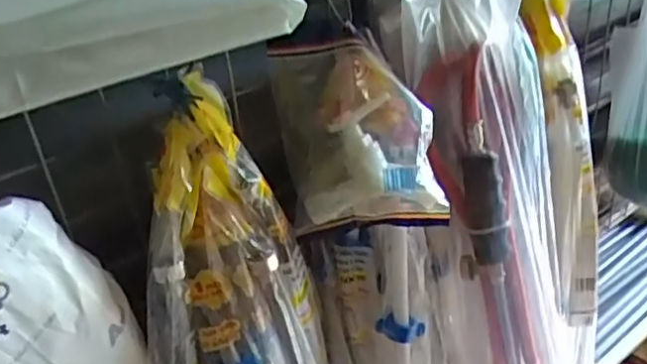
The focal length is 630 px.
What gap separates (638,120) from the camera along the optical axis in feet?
2.651

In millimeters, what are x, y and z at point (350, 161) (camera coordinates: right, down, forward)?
(22, -17, 518)

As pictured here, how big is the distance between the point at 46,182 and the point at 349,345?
34.1cm

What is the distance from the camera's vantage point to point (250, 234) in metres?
0.487

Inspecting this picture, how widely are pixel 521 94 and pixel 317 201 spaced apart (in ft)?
0.727

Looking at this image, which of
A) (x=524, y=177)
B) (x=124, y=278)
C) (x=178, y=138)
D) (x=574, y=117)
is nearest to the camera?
(x=178, y=138)

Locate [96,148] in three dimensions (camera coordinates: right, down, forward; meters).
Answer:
(-0.168, -0.025, 0.469)

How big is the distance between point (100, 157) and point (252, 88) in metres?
0.132

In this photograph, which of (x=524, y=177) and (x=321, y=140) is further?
(x=524, y=177)

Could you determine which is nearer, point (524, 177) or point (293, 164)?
point (293, 164)

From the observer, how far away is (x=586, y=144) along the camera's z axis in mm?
694

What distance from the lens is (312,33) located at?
53.7 centimetres

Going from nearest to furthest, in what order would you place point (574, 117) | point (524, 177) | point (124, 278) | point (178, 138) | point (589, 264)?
point (178, 138), point (124, 278), point (524, 177), point (574, 117), point (589, 264)

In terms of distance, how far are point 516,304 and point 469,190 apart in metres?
0.130

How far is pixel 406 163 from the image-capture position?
526 mm

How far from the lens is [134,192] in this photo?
0.485 m

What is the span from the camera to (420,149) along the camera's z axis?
1.701ft

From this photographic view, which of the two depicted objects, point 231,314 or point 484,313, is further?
point 484,313

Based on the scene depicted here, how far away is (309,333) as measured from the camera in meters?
0.552

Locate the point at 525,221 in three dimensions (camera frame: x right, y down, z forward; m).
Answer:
(0.195, 0.038, 0.611)

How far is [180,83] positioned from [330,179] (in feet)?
0.485

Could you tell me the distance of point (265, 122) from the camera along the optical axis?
0.530 metres

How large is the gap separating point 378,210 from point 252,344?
0.486 ft
